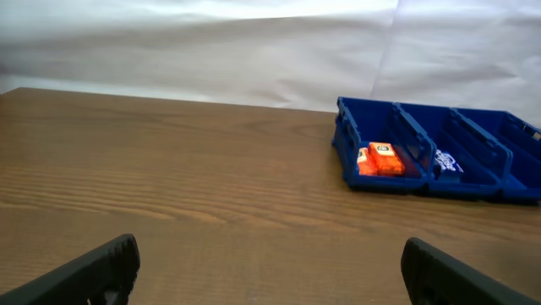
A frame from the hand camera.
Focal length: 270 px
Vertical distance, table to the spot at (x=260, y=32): 0.16 m.
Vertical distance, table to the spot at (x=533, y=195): 0.02 m.
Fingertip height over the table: 0.17 m.
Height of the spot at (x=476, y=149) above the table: 0.06 m.
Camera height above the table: 0.25 m.
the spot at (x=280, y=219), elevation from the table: 0.00 m.
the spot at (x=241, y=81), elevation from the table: 0.05 m.
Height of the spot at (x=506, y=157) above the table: 0.07 m.
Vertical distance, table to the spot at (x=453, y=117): 0.07 m.
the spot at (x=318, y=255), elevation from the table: 0.00 m.
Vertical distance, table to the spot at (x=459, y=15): 0.21 m.
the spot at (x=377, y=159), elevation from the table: 0.03 m.
